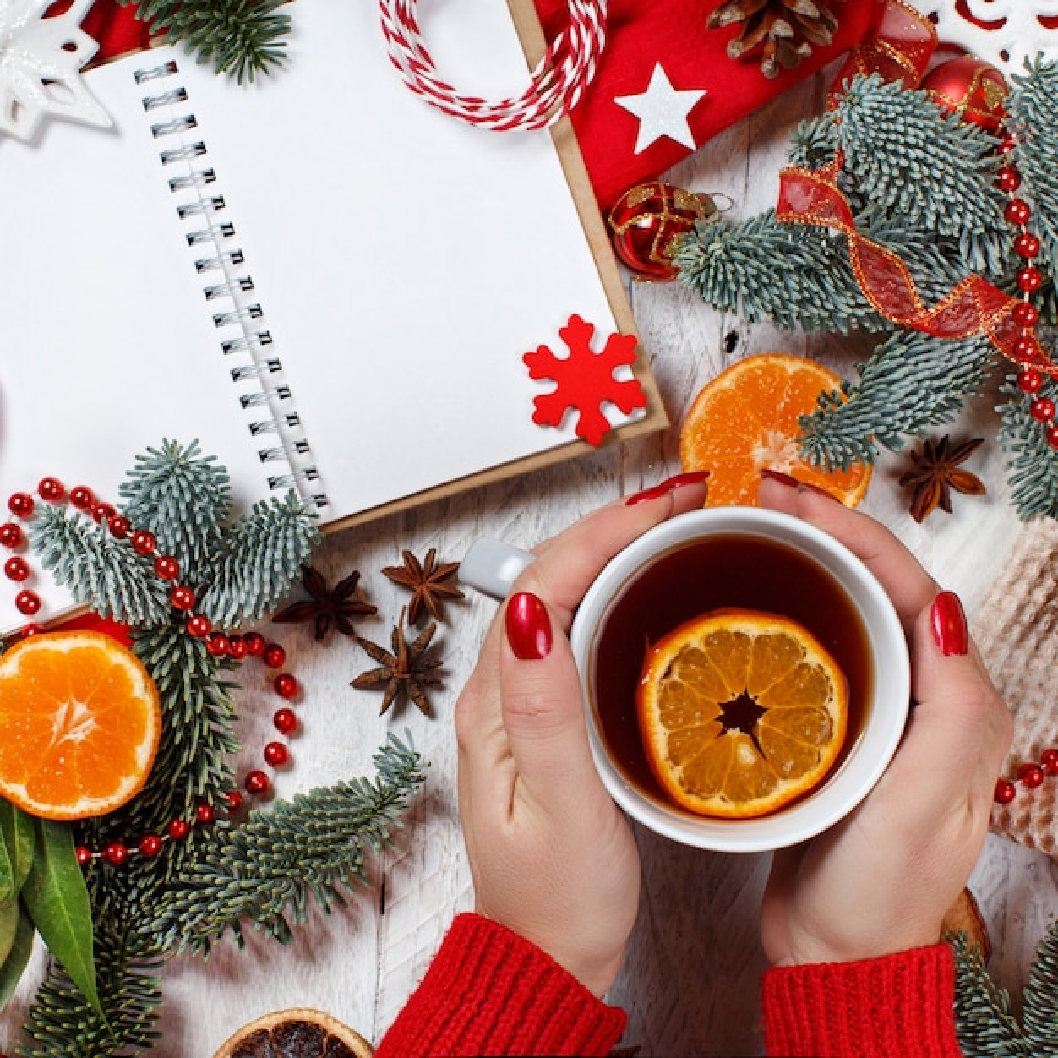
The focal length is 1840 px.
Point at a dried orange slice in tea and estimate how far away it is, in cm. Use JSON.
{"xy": [741, 712], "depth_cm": 50.3}
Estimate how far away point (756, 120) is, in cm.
60.9
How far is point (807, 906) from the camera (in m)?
0.520
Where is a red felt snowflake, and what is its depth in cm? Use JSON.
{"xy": [585, 381], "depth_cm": 58.3}
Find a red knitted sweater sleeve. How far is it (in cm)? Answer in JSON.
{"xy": [499, 1003], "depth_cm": 49.6}
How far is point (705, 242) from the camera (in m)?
0.571
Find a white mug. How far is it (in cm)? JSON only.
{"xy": [727, 582], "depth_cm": 51.1}
